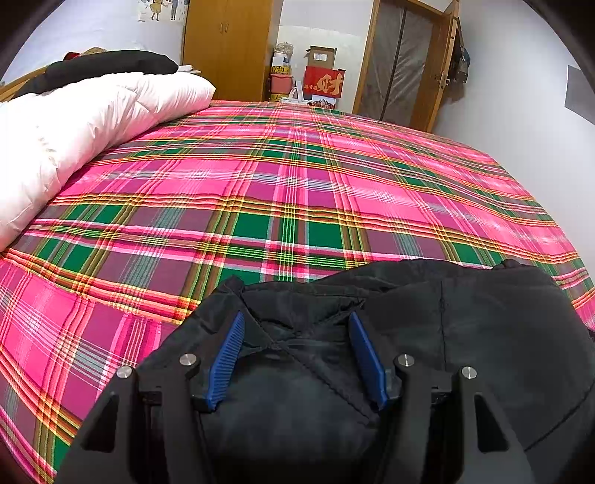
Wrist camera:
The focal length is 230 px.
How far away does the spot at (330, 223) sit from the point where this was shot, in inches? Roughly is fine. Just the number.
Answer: 10
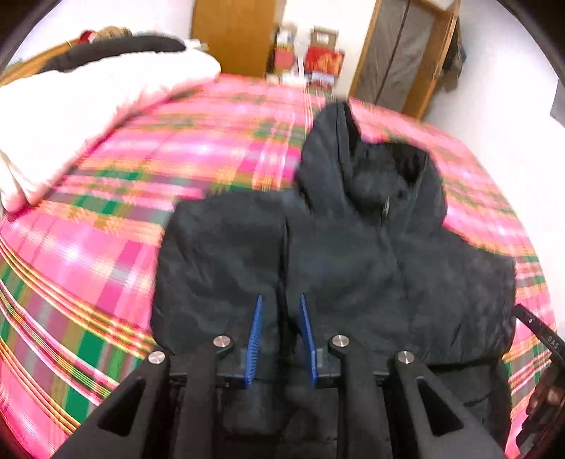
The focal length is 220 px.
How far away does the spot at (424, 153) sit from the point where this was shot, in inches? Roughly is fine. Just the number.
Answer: 12
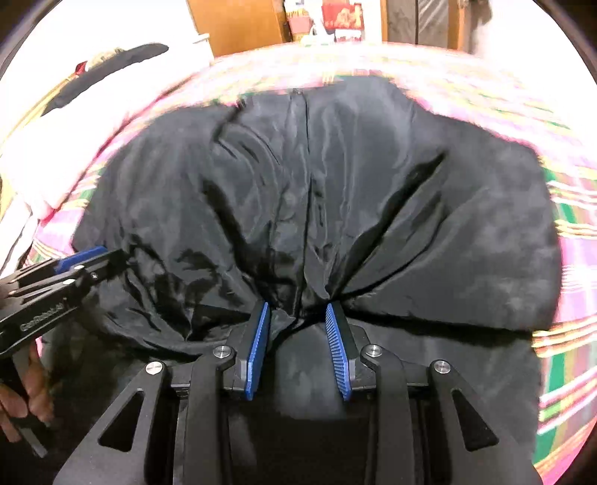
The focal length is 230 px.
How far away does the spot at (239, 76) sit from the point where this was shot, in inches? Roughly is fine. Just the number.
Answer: 20
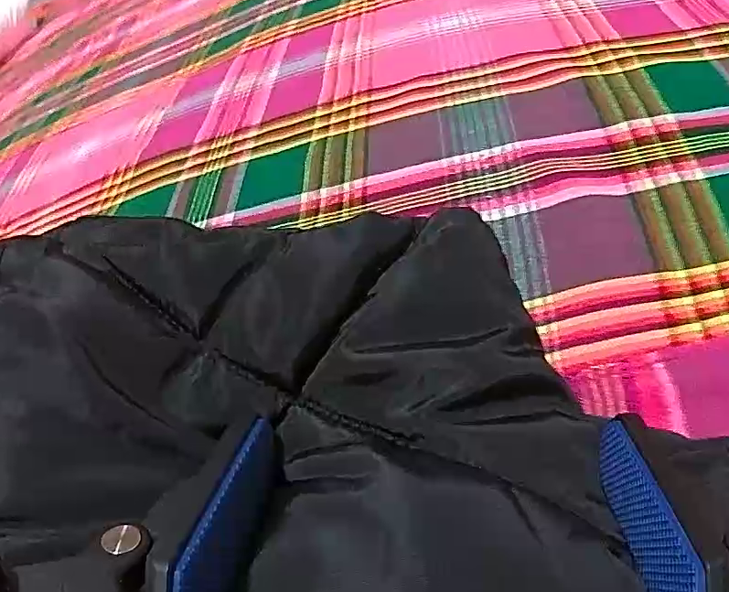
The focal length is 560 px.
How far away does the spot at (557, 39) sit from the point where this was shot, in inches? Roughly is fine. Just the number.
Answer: 10
